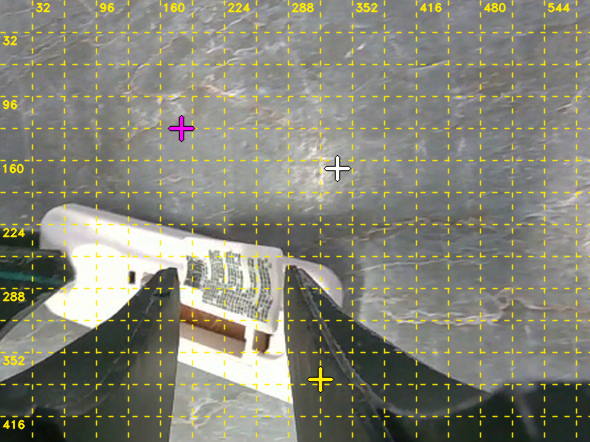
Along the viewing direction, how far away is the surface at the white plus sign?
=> It's about 7.8 inches away.
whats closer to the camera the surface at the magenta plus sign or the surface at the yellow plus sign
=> I'd say the surface at the yellow plus sign.
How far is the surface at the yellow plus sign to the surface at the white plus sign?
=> 4.6 inches
